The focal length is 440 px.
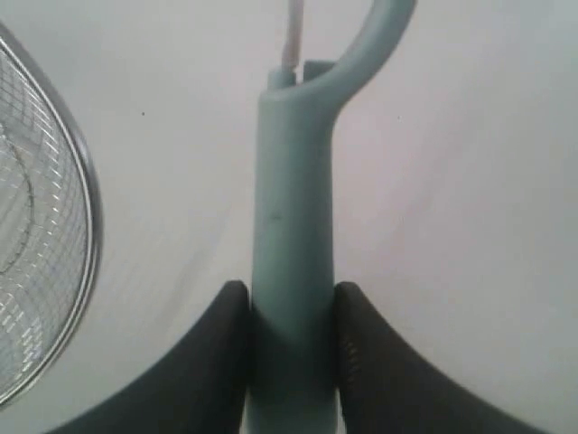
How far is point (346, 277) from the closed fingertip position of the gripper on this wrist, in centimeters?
14.9

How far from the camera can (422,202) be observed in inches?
10.40

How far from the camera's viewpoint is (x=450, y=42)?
0.832 feet

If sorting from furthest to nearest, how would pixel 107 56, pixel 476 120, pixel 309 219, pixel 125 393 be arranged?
pixel 476 120 > pixel 107 56 > pixel 309 219 > pixel 125 393

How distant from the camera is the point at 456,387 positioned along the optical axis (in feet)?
0.236

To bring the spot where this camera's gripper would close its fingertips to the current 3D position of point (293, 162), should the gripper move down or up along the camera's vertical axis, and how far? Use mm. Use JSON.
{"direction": "up", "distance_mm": 40}

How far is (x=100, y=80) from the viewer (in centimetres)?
23.0

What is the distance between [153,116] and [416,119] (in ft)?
0.481

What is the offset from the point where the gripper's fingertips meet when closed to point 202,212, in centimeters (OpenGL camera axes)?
(-4.7, 2.3, -12.8)

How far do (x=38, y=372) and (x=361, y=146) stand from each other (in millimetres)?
191

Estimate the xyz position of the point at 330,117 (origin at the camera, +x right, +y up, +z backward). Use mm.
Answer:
(10, 19, -106)

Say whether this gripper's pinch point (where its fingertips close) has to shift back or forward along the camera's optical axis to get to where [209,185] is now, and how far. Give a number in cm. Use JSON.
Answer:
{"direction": "forward", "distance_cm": 12.6}

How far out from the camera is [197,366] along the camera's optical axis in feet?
0.254

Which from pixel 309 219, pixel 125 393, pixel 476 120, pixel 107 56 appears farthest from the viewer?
pixel 476 120

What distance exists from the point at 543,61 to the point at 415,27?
8.1 centimetres

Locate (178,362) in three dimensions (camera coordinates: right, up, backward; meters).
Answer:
(-0.019, -0.029, -0.079)

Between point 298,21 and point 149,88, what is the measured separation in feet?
0.285

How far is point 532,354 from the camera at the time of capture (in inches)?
11.32

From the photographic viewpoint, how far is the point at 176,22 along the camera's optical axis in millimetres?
232

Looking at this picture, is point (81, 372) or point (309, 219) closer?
point (309, 219)

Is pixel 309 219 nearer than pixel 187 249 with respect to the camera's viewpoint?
Yes

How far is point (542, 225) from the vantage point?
0.277m

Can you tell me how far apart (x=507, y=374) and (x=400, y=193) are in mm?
139

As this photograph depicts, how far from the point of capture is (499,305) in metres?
0.280

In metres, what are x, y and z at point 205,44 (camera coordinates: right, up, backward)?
(-0.044, 0.080, -0.235)

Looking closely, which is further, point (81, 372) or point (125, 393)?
point (81, 372)

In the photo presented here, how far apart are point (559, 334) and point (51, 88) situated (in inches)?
13.01
